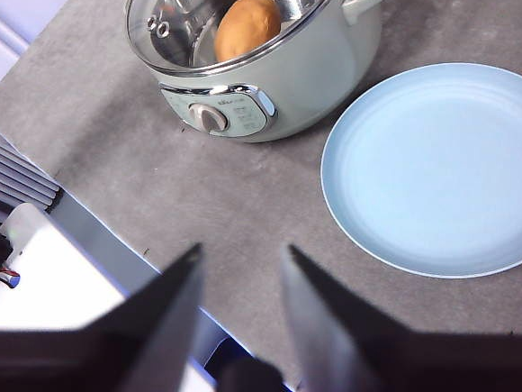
> Which way should I slide the crop box to centre the plate at (423, 161), left or right?
right
> For a loop over y counting up from 0 in top-left-origin pixel coordinates, which is reached first, the knob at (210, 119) or the potato?
the potato
